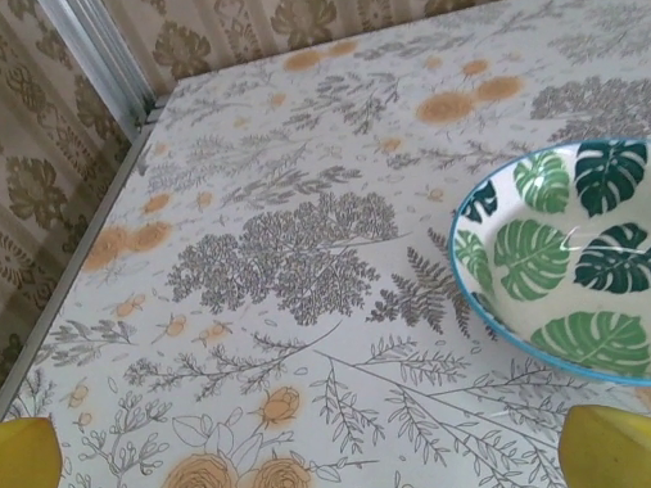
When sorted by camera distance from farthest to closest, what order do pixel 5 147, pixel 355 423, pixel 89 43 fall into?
pixel 89 43 > pixel 5 147 > pixel 355 423

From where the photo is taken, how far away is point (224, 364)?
0.28 m

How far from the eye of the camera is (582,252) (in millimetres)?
248

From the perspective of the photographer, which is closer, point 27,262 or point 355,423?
point 355,423

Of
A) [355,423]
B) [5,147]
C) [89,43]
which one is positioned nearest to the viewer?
[355,423]

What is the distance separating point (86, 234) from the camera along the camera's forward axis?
1.508ft

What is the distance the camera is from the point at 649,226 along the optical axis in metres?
0.24

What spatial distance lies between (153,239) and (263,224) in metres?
0.09

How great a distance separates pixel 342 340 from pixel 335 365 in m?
0.01

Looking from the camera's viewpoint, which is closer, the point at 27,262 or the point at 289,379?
the point at 289,379

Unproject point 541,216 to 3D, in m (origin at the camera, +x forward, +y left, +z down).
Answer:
(0.249, -0.105, -0.013)

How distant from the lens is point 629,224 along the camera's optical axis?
241mm

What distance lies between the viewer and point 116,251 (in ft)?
1.22

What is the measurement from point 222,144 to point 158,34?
196mm

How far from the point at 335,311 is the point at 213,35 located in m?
0.38

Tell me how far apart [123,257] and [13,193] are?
13.9cm

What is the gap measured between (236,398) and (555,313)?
0.527 ft

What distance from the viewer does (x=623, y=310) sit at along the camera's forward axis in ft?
0.74

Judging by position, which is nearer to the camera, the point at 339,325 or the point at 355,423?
the point at 355,423

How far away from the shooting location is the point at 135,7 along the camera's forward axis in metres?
0.52

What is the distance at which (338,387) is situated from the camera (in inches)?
9.71

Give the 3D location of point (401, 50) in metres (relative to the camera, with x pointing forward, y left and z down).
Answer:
(0.459, -0.068, -0.175)

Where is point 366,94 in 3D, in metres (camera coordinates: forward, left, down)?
(0.424, -0.034, -0.125)
